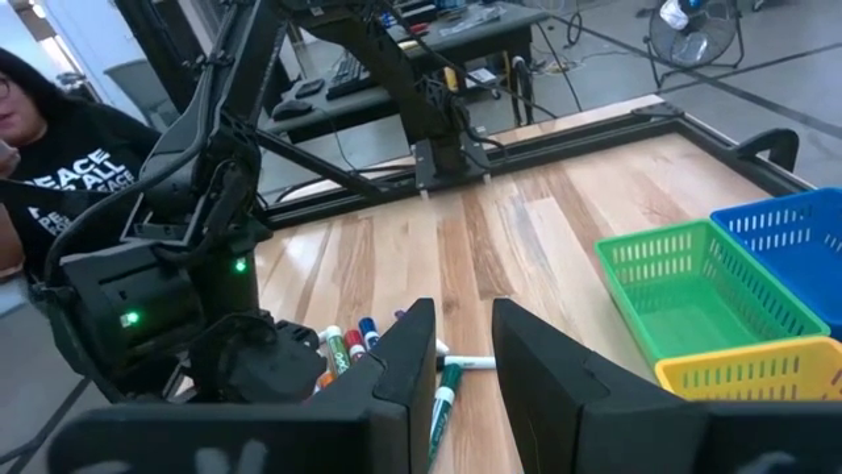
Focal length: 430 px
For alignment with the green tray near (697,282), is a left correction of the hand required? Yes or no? no
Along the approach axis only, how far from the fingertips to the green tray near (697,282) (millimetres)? Approximately 279 mm.
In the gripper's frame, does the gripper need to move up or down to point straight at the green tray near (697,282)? Down.
